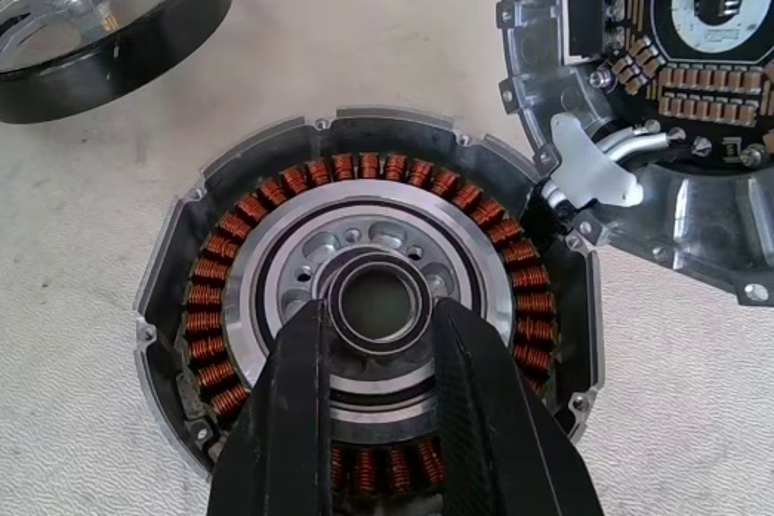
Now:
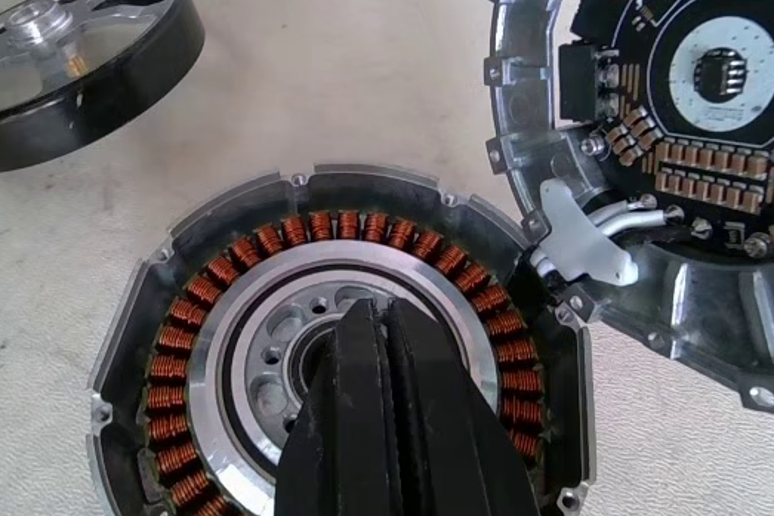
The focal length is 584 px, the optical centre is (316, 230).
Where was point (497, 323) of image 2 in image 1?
[512, 252]
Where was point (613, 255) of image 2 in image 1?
[620, 178]
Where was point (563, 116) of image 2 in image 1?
[572, 52]
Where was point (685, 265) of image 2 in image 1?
[686, 180]
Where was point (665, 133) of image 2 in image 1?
[667, 59]
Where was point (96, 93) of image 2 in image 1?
[131, 46]
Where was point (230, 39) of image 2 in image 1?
[253, 4]
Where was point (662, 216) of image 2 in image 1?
[665, 138]
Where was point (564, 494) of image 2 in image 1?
[575, 398]
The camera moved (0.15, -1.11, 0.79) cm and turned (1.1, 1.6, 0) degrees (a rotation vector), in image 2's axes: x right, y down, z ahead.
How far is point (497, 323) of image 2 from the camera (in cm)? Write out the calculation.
In image 1: (512, 252)
Lens distortion: small
Without the rotation = (512, 252) rotated by (-1.1, -1.6, 0) degrees = (494, 263)
Shift in y = 263 - 323 = -60 px
Pixels from centre = 263 - 230 = 33 px
Depth = (focal length * move down - pixels from centre * move ahead) / shift = (584 * (-1.11) - 33 * 0.79) / (-60) = (-648.24 - 26.07) / (-60) = -674.31 / (-60) = 11.2 cm
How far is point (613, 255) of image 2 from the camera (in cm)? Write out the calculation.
In image 1: (620, 178)
Lens distortion: small
Without the rotation = (620, 178) rotated by (-1.1, -1.6, 0) degrees = (599, 190)
Shift in y = 190 - 255 = -65 px
Pixels from centre = 190 - 230 = -40 px
Depth = (focal length * move down - pixels from centre * move ahead) / shift = (584 * (-1.11) - (-40) * 0.79) / (-65) = (-648.24 - (-31.6)) / (-65) = -616.64 / (-65) = 9.5 cm
